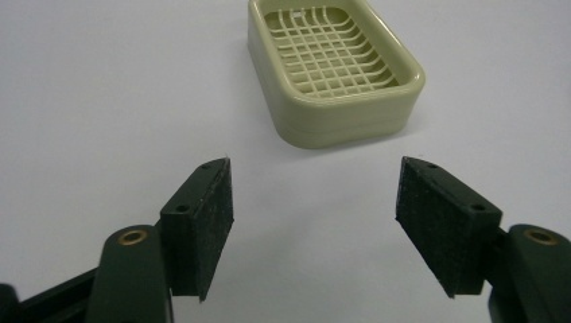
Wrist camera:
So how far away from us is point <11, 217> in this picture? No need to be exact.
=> It's roughly 14 cm from the lens.
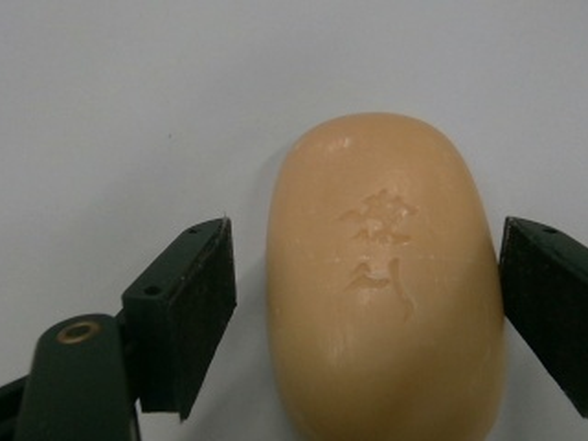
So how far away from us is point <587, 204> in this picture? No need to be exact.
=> It's roughly 12 cm from the lens.
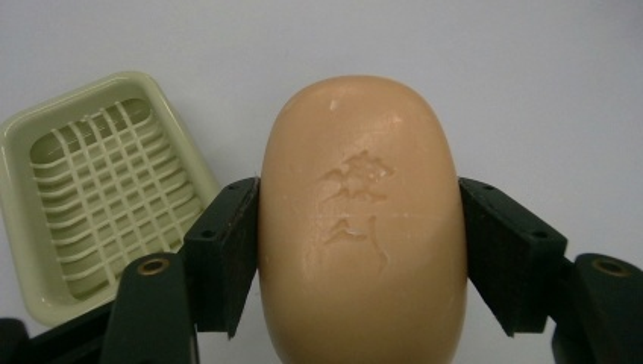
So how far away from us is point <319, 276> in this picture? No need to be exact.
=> It's roughly 7 cm from the lens.
